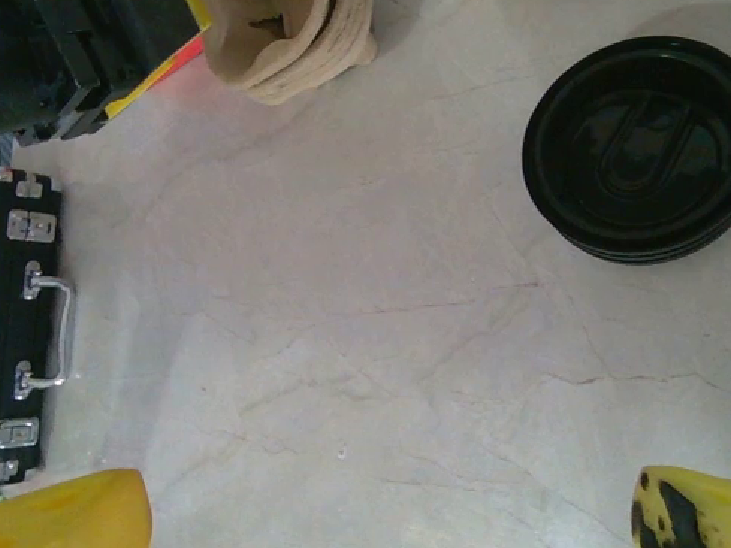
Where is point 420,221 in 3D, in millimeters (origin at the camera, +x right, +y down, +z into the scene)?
(32, -30, 341)

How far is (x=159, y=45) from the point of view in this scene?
269 millimetres

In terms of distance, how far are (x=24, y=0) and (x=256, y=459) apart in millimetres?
298

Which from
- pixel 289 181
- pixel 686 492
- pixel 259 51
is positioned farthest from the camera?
pixel 289 181

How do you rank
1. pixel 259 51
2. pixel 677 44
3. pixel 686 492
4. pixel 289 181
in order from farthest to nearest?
pixel 289 181 > pixel 259 51 > pixel 677 44 > pixel 686 492

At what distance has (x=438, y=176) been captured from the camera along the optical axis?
336 mm

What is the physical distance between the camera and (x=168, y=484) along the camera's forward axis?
0.462m

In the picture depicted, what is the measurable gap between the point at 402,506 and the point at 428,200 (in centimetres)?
17.7

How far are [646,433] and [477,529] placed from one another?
10.3 cm

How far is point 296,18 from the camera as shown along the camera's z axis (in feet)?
1.215

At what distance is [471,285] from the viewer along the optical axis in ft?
1.046

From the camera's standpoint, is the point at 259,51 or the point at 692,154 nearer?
the point at 692,154

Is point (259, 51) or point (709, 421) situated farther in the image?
point (259, 51)

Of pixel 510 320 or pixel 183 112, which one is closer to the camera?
pixel 510 320

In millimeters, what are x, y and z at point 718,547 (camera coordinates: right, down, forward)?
(43, 33, 69)

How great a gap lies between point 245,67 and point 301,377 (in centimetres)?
19.7

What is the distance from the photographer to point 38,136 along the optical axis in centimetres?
30.2

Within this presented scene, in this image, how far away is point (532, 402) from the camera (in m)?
0.294

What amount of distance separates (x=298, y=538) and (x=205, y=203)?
254mm

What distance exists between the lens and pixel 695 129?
234 mm

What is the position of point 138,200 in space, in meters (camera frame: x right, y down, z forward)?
(-0.197, -0.064, 0.515)

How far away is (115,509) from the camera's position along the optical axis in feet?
0.275

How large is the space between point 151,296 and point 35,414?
0.196 meters
